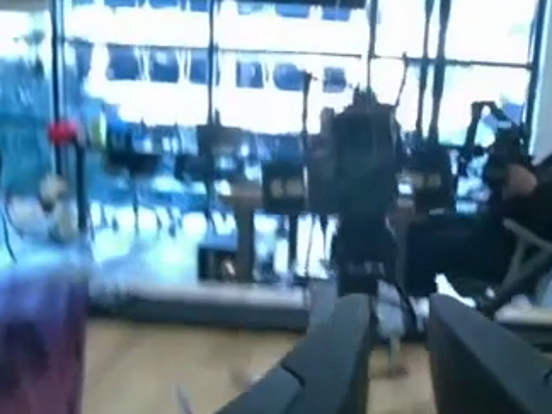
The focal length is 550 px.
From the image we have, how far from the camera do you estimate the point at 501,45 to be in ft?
13.764

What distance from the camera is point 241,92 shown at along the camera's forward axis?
15.235ft

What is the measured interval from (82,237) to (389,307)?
4.615 meters

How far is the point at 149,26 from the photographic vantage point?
15.402 ft

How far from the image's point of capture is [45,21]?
4.816m

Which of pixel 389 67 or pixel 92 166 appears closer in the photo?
pixel 389 67

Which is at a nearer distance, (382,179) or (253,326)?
(382,179)

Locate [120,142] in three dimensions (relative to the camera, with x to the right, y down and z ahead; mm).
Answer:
(-1283, -537, 4859)

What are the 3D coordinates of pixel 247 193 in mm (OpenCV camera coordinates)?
(-106, -53, 2274)

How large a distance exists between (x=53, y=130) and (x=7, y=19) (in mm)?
944

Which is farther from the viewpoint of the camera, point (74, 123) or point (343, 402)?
point (74, 123)

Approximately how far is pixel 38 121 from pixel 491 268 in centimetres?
410.8

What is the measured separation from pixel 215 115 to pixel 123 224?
123.0 cm

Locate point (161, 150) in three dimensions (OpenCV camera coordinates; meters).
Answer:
(-0.940, -0.465, 4.806)

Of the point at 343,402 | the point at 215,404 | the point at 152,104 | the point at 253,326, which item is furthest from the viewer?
the point at 152,104

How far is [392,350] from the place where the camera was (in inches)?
27.43

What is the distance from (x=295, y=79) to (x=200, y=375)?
411.4cm

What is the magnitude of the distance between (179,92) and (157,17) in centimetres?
61.3

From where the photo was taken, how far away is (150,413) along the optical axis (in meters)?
0.555

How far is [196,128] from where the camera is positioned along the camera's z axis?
4.738 m

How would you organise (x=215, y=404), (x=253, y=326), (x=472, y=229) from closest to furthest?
(x=215, y=404) < (x=253, y=326) < (x=472, y=229)

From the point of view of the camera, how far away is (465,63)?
168.18 inches

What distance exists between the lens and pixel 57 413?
1.424ft
